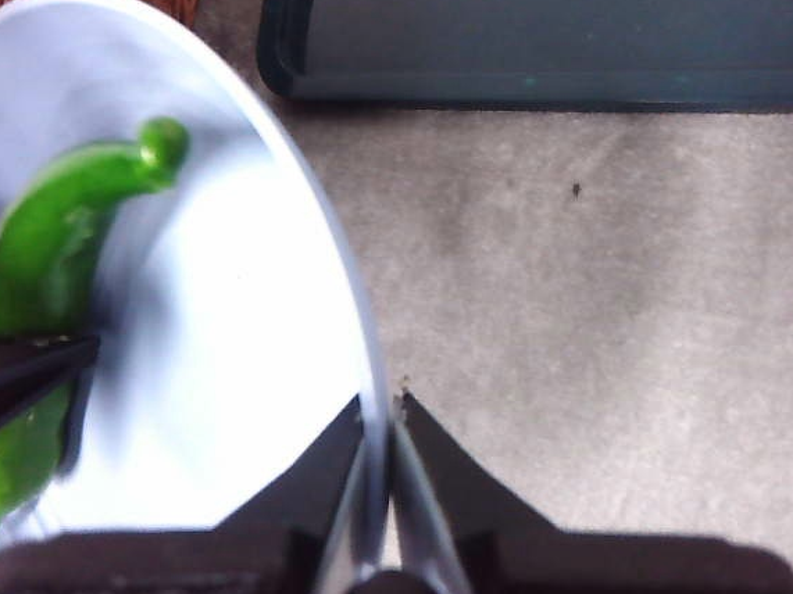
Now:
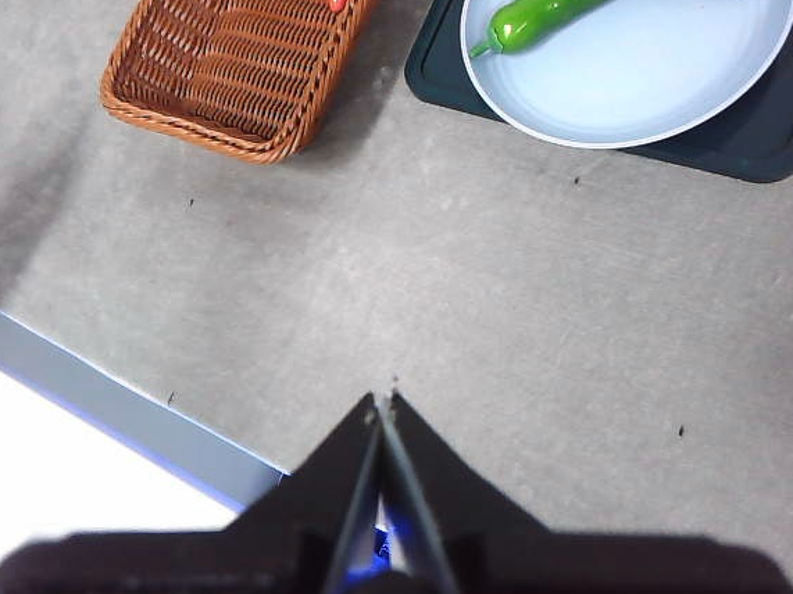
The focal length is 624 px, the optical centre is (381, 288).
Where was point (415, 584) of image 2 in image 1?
on the gripper
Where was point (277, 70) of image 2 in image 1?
hidden
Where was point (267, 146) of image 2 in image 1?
hidden
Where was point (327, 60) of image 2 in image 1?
hidden
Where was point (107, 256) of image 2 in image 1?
out of view
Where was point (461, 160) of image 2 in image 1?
[377, 195]
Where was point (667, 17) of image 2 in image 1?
out of view
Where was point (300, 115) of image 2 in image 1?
hidden
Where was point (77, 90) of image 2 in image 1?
out of view
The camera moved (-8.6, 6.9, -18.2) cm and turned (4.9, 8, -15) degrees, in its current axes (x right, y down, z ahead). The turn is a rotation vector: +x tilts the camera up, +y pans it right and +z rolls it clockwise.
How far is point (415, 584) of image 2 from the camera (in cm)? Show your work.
In image 1: it moves with the camera, so can't triangulate
Estimated depth ~ 6.9 cm
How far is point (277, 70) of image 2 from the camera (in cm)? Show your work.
In image 1: hidden, so can't triangulate
Estimated depth ~ 49.6 cm
